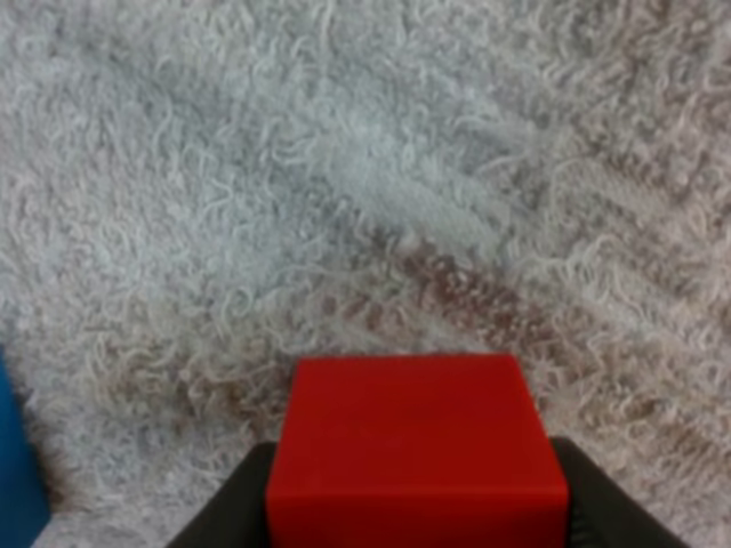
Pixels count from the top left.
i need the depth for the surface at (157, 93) Approx. 10.3cm
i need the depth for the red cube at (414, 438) Approx. 9.1cm
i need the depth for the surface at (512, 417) Approx. 9.5cm
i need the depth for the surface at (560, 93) Approx. 10.1cm
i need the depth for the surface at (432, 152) Approx. 10.5cm
